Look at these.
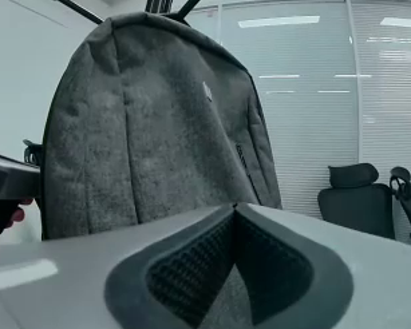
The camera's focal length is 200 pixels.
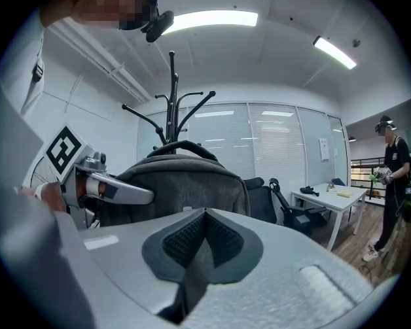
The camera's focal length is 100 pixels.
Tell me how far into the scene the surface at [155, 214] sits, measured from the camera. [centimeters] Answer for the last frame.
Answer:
approx. 14.0 cm
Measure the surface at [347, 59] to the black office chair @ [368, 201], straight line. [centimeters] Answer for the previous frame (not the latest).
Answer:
approx. 97.2 cm
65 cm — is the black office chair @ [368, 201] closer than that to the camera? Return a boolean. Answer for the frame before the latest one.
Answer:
false
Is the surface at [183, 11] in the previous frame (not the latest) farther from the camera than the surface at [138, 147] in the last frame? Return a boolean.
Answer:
false
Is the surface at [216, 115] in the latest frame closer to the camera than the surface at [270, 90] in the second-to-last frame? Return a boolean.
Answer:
false
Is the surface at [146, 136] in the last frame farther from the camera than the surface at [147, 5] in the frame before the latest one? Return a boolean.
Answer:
true
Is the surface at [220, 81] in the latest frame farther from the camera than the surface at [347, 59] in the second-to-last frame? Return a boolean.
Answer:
true
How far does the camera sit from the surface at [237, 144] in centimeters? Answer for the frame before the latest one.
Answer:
approx. 28.7 cm
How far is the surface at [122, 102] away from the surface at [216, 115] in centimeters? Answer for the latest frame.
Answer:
approx. 196.2 cm
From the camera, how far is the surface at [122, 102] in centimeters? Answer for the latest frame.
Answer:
approx. 148.3 cm
